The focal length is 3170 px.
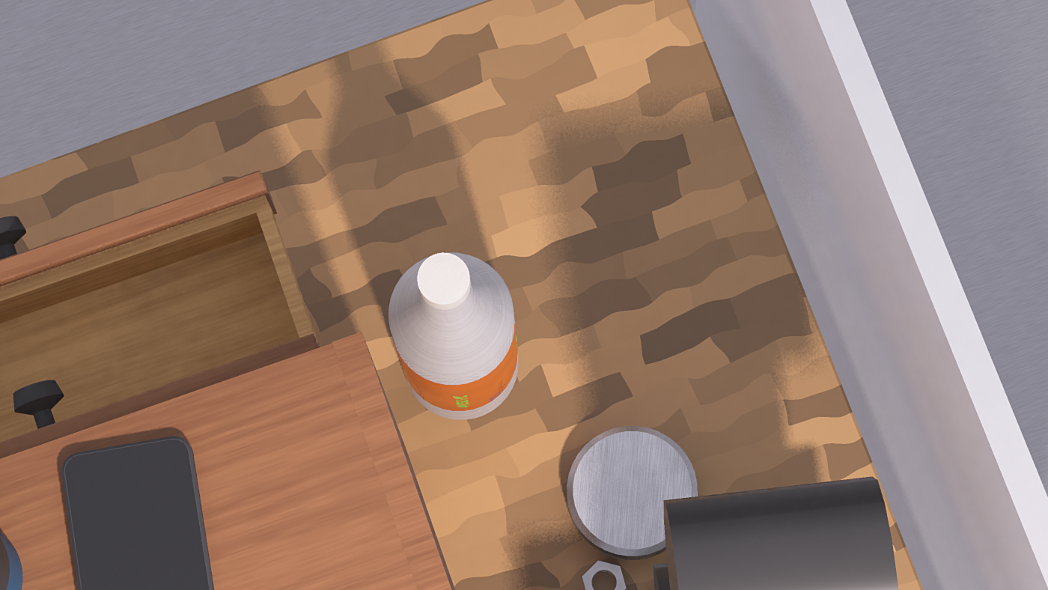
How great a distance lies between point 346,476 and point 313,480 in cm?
1.7

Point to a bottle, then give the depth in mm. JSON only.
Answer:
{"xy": [455, 335], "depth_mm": 1879}

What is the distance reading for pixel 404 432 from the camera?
2.098 metres

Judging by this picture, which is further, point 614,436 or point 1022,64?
point 1022,64

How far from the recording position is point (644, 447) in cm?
205.8

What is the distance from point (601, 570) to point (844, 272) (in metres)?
0.280

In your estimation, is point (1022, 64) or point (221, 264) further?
point (1022, 64)

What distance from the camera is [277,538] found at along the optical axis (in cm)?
163.6

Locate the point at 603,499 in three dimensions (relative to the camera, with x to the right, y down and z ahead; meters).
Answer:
(0.052, 0.132, 2.053)

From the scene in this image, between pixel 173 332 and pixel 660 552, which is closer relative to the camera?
pixel 173 332

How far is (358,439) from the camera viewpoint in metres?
1.645

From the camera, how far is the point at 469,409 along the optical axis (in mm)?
2059

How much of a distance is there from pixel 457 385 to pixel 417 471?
6.17 inches

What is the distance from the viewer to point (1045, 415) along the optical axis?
271.5 cm

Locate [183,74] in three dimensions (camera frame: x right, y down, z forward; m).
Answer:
(-0.298, -0.193, 2.780)

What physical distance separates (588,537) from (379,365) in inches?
7.27

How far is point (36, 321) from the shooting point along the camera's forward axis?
1.831m

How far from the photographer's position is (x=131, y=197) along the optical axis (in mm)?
2129
